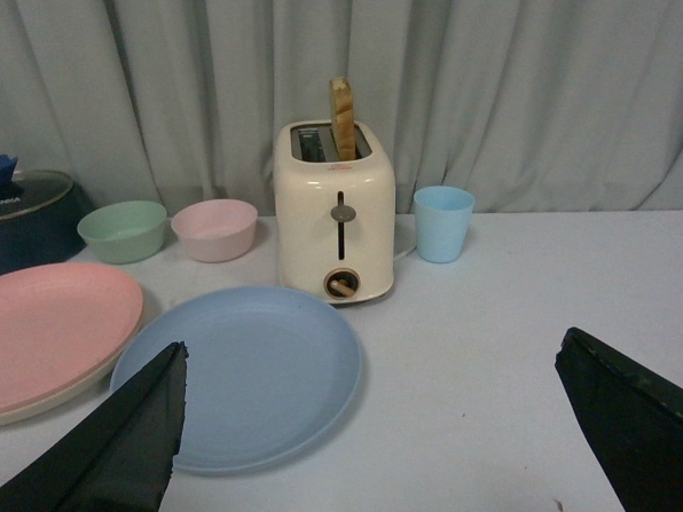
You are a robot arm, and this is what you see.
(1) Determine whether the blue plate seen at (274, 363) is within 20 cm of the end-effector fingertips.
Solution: no
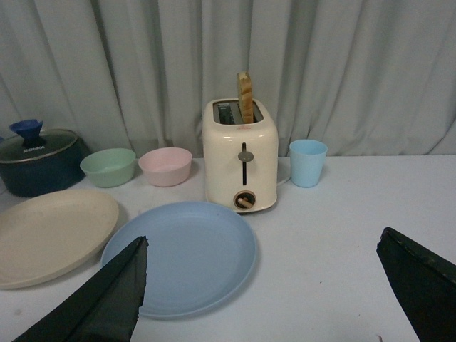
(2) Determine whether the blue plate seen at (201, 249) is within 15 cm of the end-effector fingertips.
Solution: no
